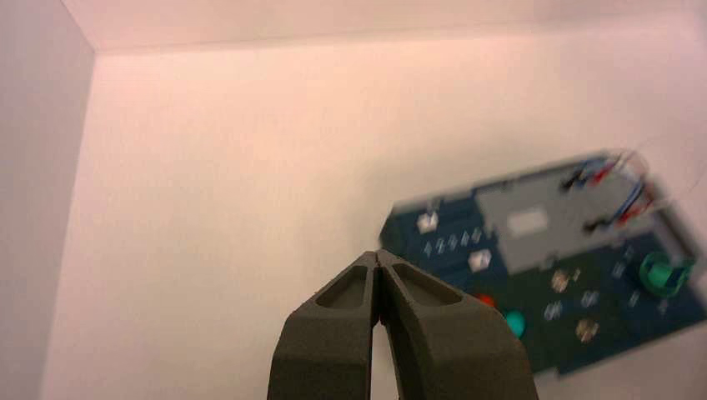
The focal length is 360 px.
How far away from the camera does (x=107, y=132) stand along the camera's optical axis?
1.704 ft

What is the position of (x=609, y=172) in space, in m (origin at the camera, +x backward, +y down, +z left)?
(-0.450, -0.036, -0.322)

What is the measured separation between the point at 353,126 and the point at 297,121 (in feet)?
0.281

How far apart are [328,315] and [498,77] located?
642mm

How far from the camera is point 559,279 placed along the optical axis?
1.286ft

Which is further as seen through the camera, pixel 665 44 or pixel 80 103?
pixel 665 44

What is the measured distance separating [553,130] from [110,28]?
71.0 centimetres

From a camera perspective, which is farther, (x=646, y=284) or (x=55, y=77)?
(x=55, y=77)

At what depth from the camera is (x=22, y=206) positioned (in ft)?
1.285

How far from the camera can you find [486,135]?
56.9cm

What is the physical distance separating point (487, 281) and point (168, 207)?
1.335ft

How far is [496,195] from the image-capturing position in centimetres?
42.8

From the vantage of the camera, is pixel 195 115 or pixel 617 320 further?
pixel 195 115

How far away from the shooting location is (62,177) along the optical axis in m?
0.461

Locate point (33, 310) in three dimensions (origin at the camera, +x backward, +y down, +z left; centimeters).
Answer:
(-39.0, 11.9, 34.7)

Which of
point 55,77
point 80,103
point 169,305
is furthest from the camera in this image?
point 80,103

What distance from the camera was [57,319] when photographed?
41.5 cm

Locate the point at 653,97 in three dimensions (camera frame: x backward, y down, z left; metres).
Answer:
(-0.632, -0.185, -0.532)

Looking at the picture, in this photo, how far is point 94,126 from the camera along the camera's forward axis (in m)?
0.521

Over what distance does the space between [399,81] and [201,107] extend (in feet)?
1.045

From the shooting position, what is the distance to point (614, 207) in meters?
0.432

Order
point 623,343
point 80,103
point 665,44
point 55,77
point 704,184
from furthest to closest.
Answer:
point 665,44
point 704,184
point 80,103
point 55,77
point 623,343

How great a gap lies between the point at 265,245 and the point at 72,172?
0.282m
